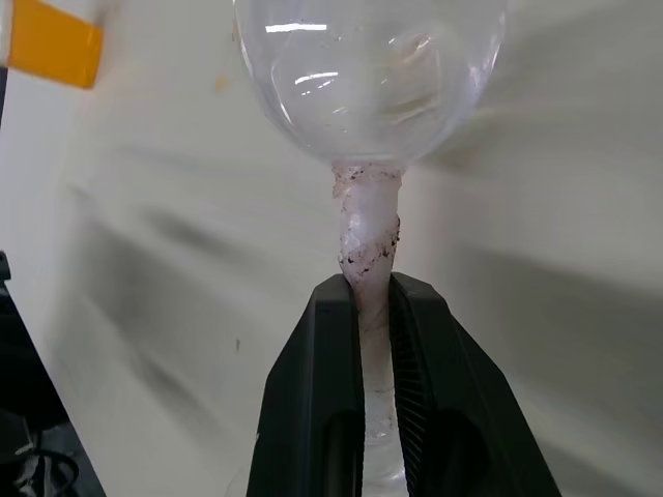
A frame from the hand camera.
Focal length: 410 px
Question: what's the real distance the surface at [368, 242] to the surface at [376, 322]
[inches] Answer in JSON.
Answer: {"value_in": 0.7}

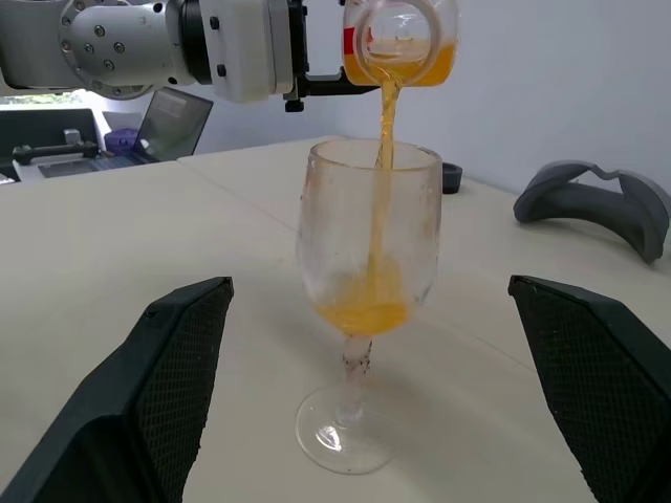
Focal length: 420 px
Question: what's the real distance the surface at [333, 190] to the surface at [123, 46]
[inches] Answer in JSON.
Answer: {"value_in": 6.2}

